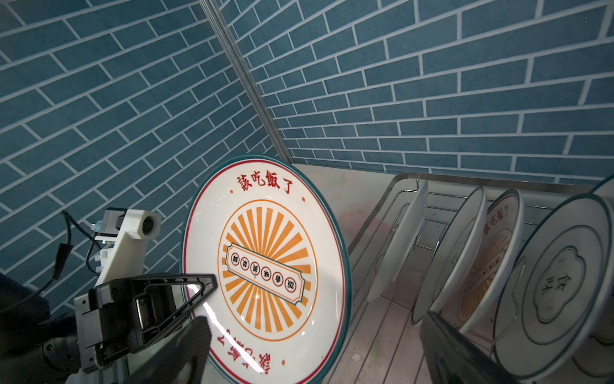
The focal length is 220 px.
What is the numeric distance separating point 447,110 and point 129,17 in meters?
0.780

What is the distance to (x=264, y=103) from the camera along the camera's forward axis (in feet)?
2.634

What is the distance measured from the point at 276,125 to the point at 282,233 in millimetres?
741

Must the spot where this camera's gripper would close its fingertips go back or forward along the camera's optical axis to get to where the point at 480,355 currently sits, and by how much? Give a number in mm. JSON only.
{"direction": "back", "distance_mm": 25}

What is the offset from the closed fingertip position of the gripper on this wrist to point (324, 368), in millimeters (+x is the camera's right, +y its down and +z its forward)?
(10, 60, 58)

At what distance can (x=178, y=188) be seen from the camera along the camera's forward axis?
0.673 meters

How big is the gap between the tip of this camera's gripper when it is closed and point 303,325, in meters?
0.088

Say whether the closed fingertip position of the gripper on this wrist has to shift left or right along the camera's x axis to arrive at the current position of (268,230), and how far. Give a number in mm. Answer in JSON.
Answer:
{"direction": "left", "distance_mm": 38}

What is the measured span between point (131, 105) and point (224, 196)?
22.66 inches

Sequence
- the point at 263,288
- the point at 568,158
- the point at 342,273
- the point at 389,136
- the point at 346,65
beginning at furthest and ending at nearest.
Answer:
1. the point at 389,136
2. the point at 346,65
3. the point at 568,158
4. the point at 263,288
5. the point at 342,273

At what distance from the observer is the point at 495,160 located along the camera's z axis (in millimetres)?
444

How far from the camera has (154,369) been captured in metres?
0.064

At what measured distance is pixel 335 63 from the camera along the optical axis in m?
0.528

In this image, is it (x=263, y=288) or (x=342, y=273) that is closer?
(x=342, y=273)

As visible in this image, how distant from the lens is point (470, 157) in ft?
1.543

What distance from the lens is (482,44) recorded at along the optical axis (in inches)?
13.69

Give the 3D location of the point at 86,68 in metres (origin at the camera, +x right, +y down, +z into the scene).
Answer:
(-0.524, -0.289, 0.501)

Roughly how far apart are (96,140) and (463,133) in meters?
0.849

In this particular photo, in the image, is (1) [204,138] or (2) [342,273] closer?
(2) [342,273]

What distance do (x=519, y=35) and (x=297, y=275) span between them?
0.449 m

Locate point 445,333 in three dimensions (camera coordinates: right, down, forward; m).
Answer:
(0.048, 0.044, 0.078)

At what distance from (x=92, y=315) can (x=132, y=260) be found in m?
0.059

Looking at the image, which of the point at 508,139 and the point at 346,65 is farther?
the point at 346,65

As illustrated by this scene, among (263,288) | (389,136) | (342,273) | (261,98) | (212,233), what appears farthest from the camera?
(261,98)

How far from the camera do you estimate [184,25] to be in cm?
61.8

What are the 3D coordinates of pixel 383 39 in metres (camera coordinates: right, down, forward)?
(0.142, -0.301, 0.428)

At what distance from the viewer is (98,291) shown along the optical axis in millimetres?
183
